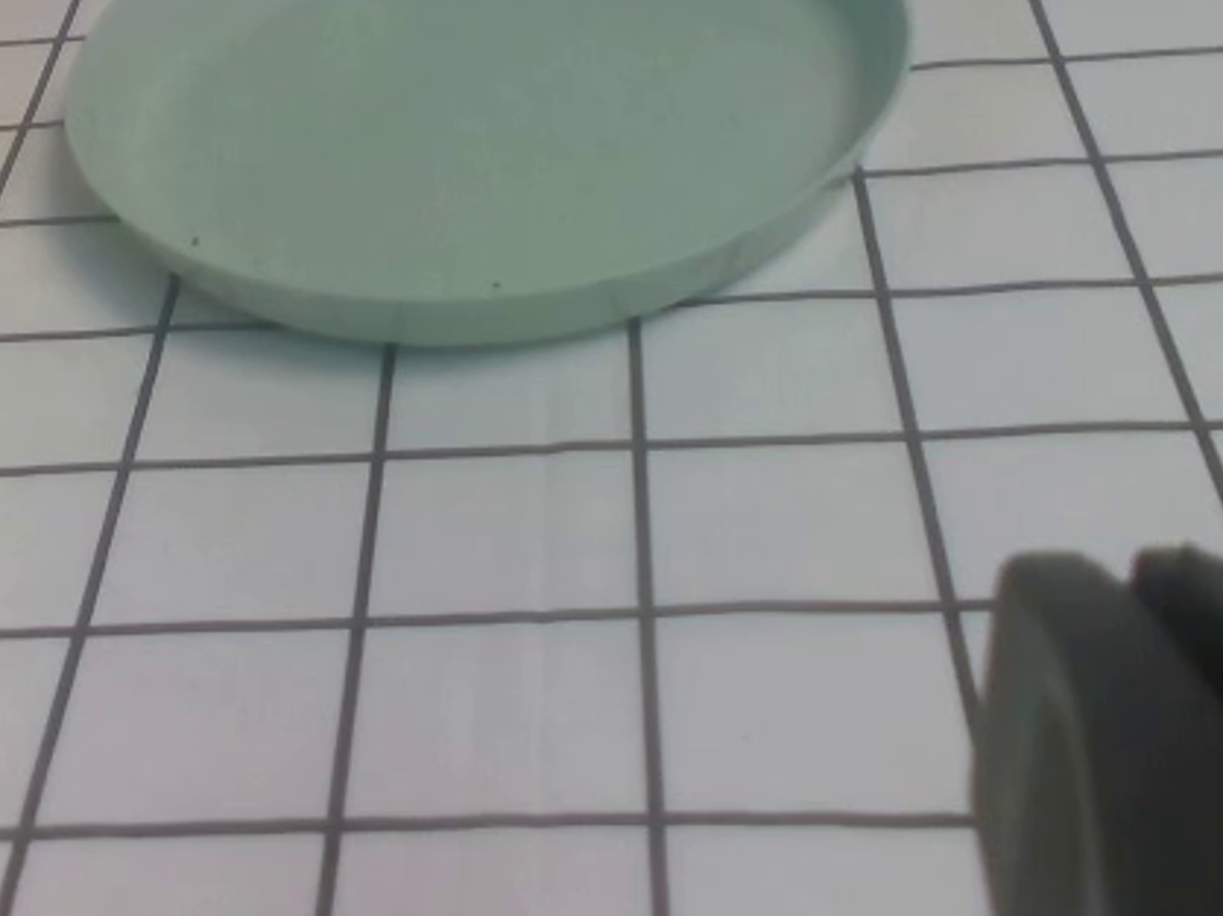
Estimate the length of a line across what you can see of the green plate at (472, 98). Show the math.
Actual size: about 18.8 cm
Opposite edges: (68, 132), (905, 62)
Apparent size = sqrt((905 - 68)^2 + (132 - 62)^2) = 840 px
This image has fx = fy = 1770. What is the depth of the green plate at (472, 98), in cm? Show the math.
Depth = focal length * actual size / apparent size = 1770 * 18.8 / 840 = 39.6 cm
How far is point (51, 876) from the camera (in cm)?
27.3
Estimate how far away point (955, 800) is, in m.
0.267
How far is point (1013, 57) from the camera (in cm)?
42.4
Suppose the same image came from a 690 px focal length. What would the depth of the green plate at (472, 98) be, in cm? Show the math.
Depth = focal length * actual size / apparent size = 690 * 18.8 / 840 = 15.4 cm
